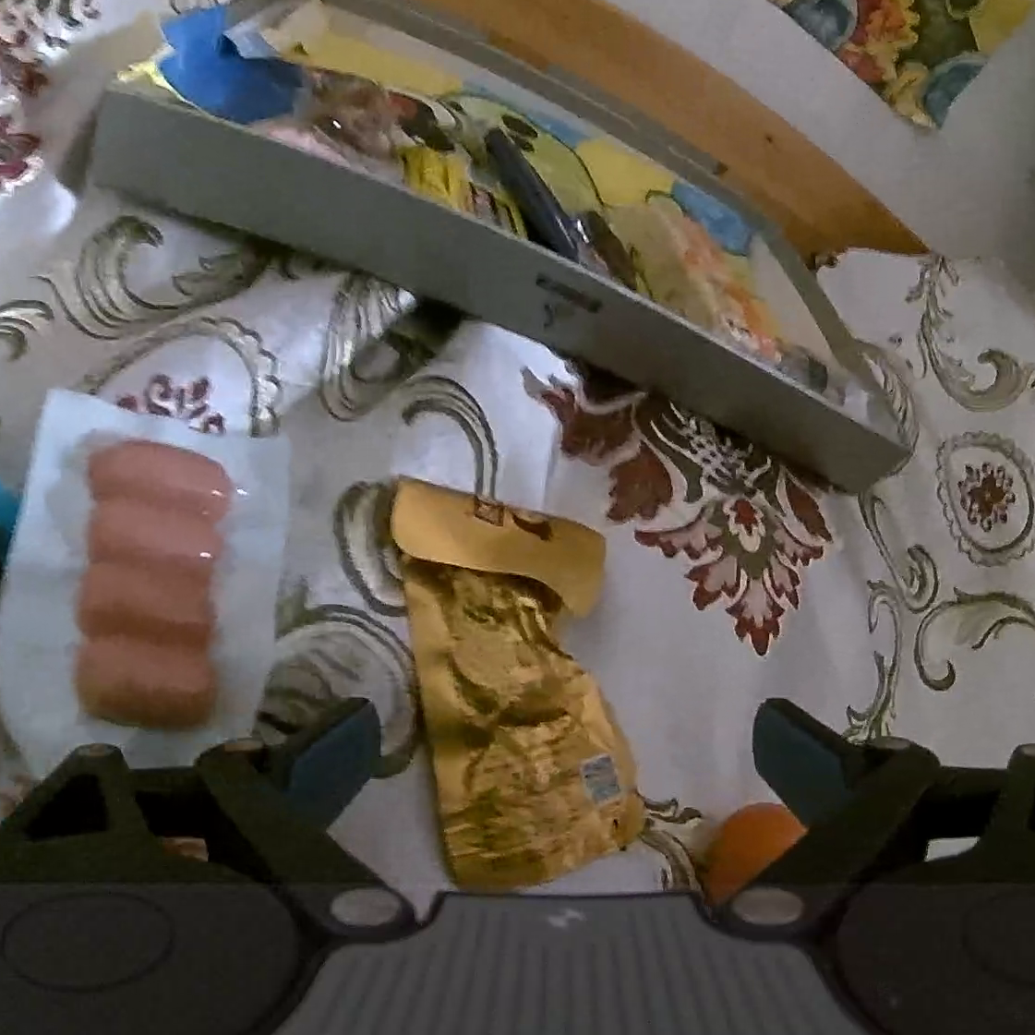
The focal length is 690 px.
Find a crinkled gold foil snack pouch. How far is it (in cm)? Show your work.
Location: (534, 765)
Edges: (492, 502), (552, 877)
Size in pixels = sqrt((552 - 492)^2 + (877 - 502)^2) = 380 px
Actual size: about 9.8 cm
Depth = focal length * actual size / size in pixels = 690 * 9.8 / 380 = 17.8 cm
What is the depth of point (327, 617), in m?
0.149
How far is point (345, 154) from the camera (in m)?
0.203
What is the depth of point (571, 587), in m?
0.183
